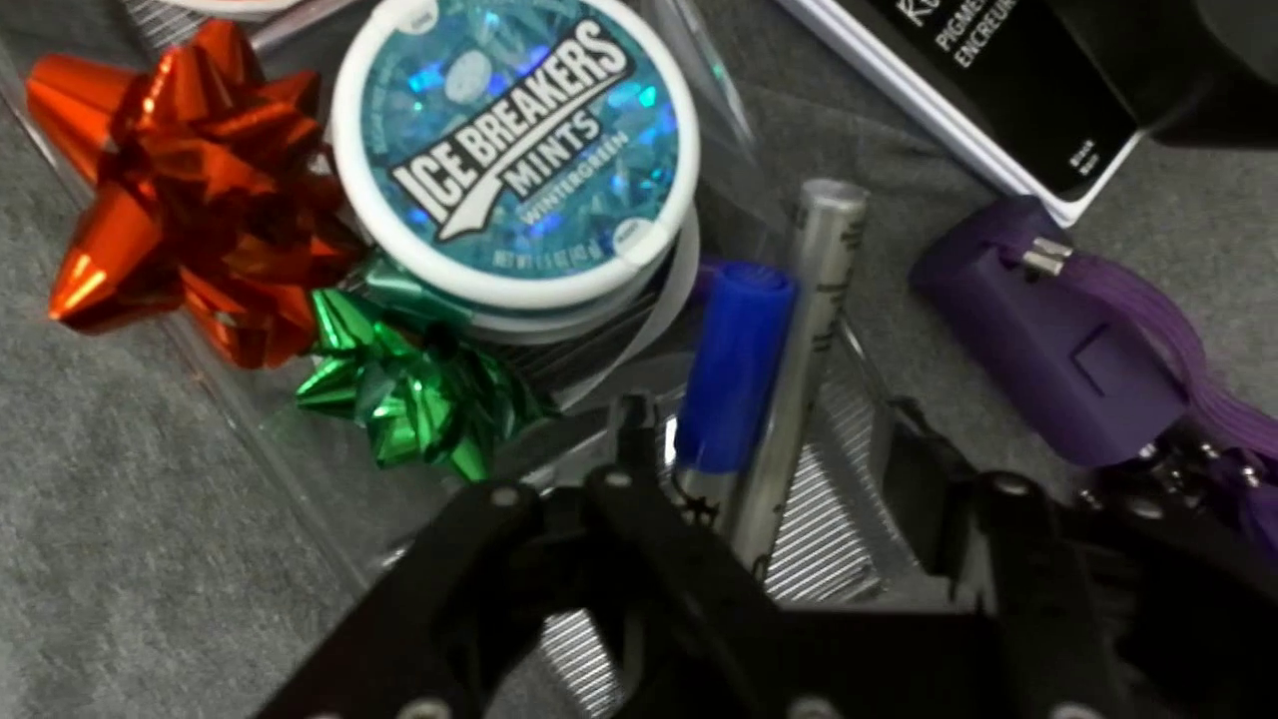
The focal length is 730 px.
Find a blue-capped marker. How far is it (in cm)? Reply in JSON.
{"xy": [752, 291], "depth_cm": 14.8}
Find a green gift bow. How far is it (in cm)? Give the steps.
Pixel: (436, 400)
Opposite edges: (370, 445), (450, 328)
Apparent size = sqrt((450 - 370)^2 + (445 - 328)^2) = 142 px
True size: about 3.1 cm
Distance from the camera = focal length * true size / apparent size = 730 * 3.1 / 142 = 15.9 cm
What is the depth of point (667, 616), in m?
0.090
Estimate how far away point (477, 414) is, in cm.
16.5
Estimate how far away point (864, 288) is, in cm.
22.7
